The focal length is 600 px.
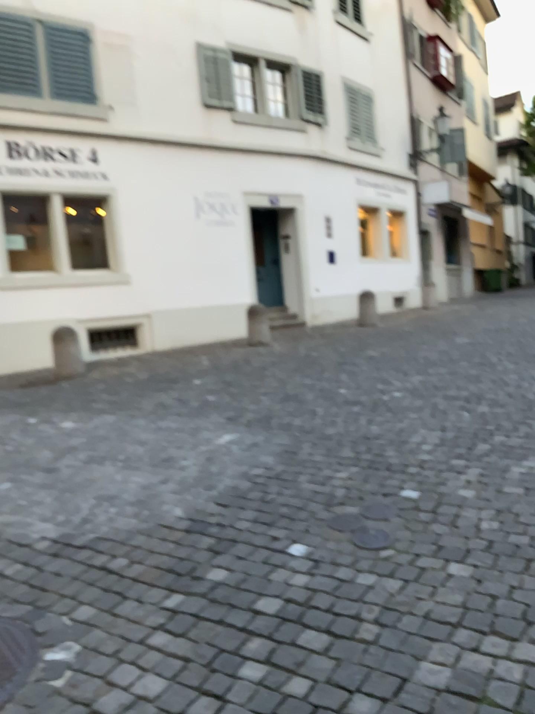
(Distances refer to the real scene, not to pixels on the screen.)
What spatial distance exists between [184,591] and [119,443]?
2.12 m

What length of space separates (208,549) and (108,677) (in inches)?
32.3

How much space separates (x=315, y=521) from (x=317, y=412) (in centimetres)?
183

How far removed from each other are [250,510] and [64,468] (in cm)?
154

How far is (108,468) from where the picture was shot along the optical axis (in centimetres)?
392

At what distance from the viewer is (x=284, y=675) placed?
1.93m

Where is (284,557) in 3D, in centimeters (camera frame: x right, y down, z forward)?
(8, 90, 262)

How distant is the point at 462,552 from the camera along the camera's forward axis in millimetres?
2514

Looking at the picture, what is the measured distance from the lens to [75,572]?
2703 millimetres

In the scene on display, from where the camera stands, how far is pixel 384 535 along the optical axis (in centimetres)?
272

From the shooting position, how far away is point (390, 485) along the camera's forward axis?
3.25 meters

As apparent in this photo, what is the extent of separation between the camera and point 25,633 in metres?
2.31

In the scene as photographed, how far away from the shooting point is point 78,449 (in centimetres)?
436

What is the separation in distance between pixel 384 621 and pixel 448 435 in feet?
6.58

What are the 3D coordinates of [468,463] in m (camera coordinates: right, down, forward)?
(1.16, 0.65, 3.45)

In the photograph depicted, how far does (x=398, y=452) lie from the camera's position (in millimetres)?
3721

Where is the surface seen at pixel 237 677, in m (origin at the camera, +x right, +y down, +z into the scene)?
(-0.09, 1.06, 1.94)
